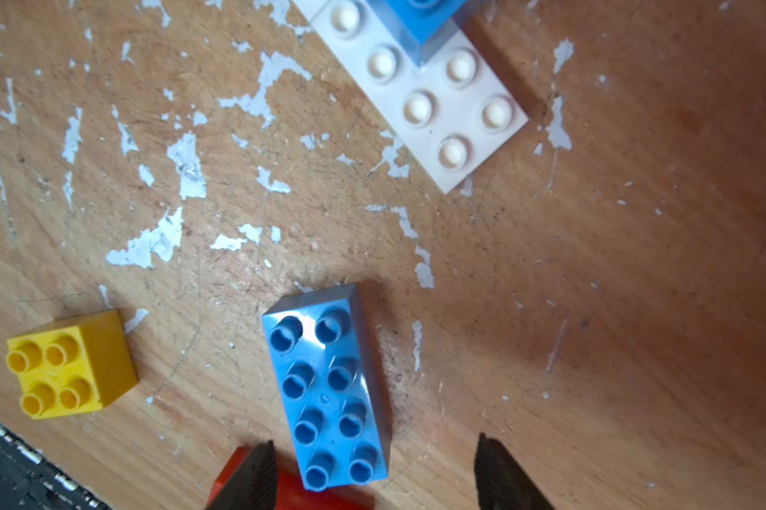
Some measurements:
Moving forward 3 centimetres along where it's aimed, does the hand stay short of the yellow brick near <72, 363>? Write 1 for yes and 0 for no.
1

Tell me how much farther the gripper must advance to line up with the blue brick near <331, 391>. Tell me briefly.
3.2 centimetres forward.

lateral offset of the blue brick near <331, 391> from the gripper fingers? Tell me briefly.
Maybe 1.7 centimetres to the left.

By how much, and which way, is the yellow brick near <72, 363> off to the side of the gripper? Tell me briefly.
My estimate is 11.6 centimetres to the left.

